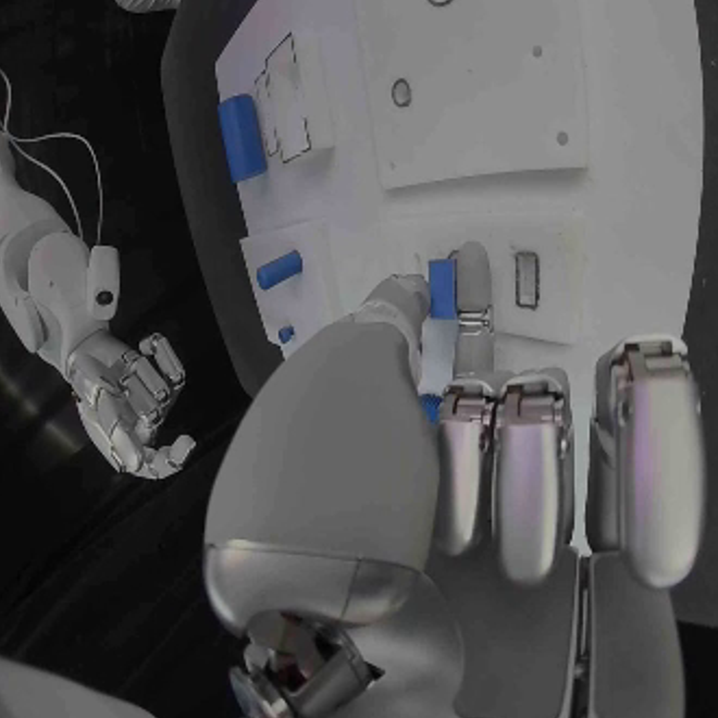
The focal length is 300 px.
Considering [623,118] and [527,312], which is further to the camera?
[527,312]

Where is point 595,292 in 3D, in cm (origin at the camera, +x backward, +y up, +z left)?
(-10.2, 2.4, -10.7)

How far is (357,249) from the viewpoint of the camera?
19.2cm

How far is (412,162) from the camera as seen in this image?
0.135 m

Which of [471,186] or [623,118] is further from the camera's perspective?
[471,186]

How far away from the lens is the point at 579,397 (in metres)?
0.123

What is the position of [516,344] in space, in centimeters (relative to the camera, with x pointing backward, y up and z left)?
(-13.8, 0.6, -8.2)

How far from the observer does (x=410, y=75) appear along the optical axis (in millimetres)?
119

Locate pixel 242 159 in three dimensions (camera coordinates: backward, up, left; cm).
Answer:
(-21.3, 12.7, 10.1)

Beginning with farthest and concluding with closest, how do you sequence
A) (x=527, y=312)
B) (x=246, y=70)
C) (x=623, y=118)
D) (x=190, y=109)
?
(x=190, y=109)
(x=246, y=70)
(x=527, y=312)
(x=623, y=118)

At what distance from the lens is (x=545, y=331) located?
0.120m

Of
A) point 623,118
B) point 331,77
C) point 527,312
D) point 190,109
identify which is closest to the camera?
point 623,118

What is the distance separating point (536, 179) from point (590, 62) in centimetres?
5.1

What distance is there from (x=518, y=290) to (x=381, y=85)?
0.375 feet

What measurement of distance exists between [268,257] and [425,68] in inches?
7.18

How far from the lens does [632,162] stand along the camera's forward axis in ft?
0.237

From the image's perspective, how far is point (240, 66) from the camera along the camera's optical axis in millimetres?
209

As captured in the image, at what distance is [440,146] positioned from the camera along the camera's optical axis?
12.3cm

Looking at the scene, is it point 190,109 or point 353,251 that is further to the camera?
point 190,109

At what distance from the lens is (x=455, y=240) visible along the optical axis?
0.442 feet

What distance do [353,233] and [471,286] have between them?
0.312ft

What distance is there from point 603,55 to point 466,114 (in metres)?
0.067

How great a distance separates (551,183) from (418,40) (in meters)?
0.088
